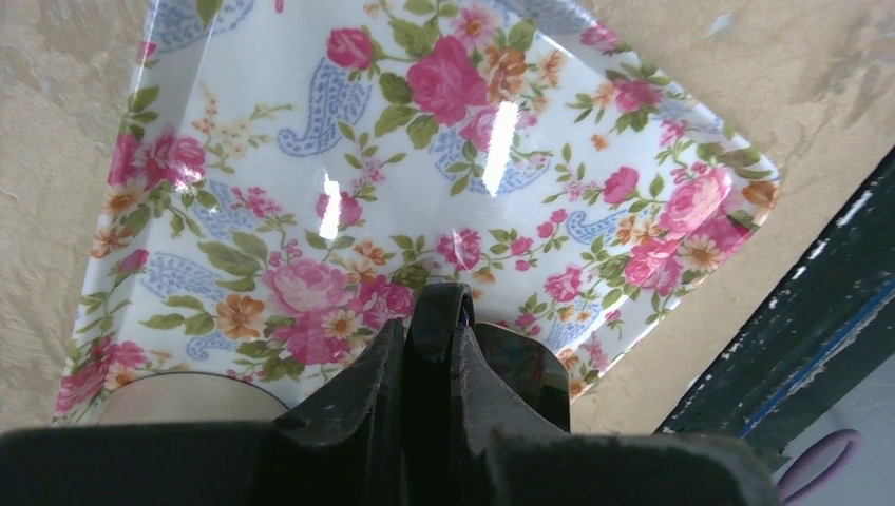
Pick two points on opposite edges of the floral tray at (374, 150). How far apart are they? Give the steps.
Actual span ≈ 23.3 cm
Edges: (102, 210), (767, 210)
Span in the image = 767 - 102 = 665 px
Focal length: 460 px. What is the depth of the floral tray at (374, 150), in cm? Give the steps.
Distance from the camera = focal length × actual span / span in the image = 460 × 23.3 / 665 = 16.1 cm
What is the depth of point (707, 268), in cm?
19.1
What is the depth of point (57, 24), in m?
0.121
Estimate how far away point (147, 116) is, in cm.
12.4
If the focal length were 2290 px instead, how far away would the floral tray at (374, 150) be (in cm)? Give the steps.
Distance from the camera = focal length × actual span / span in the image = 2290 × 23.3 / 665 = 80.2 cm
